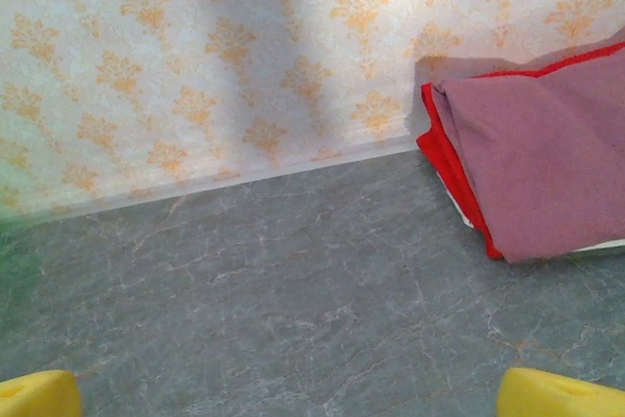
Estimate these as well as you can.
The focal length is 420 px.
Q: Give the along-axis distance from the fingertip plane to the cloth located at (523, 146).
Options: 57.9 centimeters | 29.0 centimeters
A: 29.0 centimeters
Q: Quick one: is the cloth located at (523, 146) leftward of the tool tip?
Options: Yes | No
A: No
